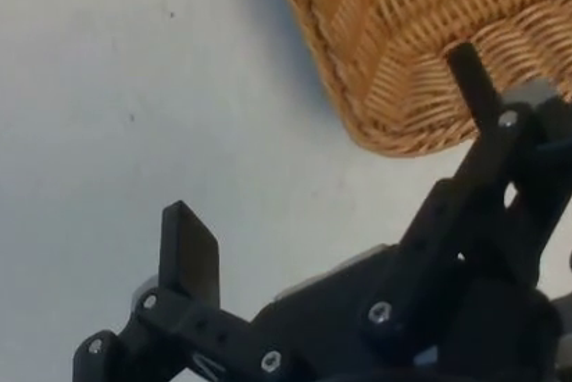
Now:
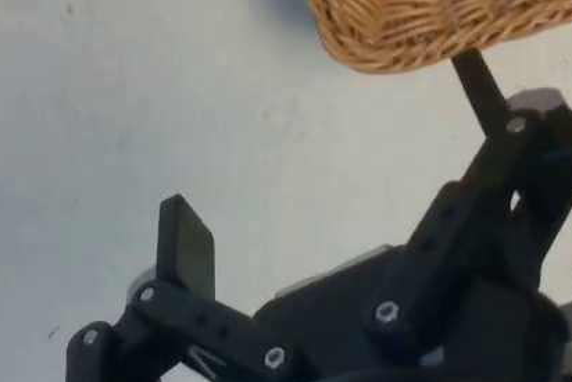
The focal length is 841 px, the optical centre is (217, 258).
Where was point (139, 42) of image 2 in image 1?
[194, 137]
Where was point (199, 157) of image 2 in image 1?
[257, 231]
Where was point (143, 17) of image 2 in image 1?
[195, 116]
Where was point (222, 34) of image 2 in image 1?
[267, 124]
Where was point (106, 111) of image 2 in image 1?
[170, 197]
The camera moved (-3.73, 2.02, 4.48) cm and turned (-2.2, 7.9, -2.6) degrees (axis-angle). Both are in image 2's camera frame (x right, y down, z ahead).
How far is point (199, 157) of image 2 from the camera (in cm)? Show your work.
In image 1: (257, 231)
Lens distortion: small
With the camera's turn undone = (257, 231) rotated by (2.2, -7.9, 2.6) degrees = (143, 198)
Parallax in x = 143 - 199 = -56 px
Pixels from centre = 143 - 217 = -74 px
Depth = (focal length * move right - pixels from centre * move ahead) / parallax = (841 * (-3.73) - (-74) * 4.48) / (-56) = (-3136.93 - (-331.52)) / (-56) = -2805.41 / (-56) = 50.1 cm
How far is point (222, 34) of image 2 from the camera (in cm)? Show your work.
In image 1: (267, 124)
Lens distortion: small
With the camera's turn undone = (267, 124) rotated by (2.2, -7.9, 2.6) degrees = (158, 90)
Parallax in x = 158 - 222 = -64 px
Pixels from centre = 158 - 217 = -59 px
Depth = (focal length * move right - pixels from centre * move ahead) / parallax = (841 * (-3.73) - (-59) * 4.48) / (-64) = (-3136.93 - (-264.32)) / (-64) = -2872.61 / (-64) = 44.9 cm
